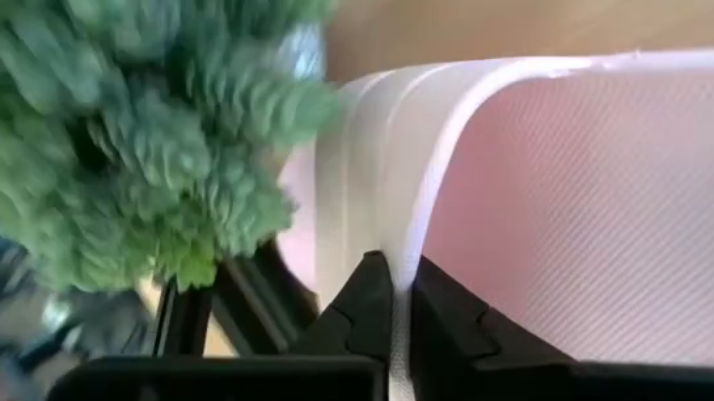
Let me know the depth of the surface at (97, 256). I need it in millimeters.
114 mm, roughly.

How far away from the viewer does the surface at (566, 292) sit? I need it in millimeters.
144 mm from the camera.

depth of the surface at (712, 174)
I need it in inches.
5.0 in.

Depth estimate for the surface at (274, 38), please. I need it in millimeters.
Approximately 116 mm.

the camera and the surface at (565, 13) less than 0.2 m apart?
yes

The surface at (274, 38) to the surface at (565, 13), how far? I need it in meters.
Roughly 0.094 m in a straight line.

